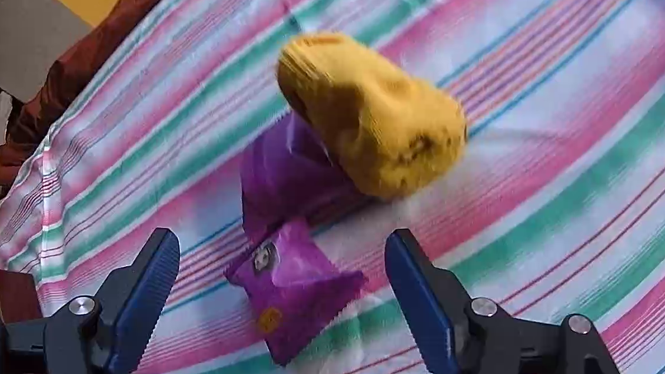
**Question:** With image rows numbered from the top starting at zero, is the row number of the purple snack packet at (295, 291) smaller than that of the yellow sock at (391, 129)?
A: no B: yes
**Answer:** A: no

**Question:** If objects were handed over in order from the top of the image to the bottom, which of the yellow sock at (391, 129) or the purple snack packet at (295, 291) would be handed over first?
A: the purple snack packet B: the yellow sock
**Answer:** B: the yellow sock

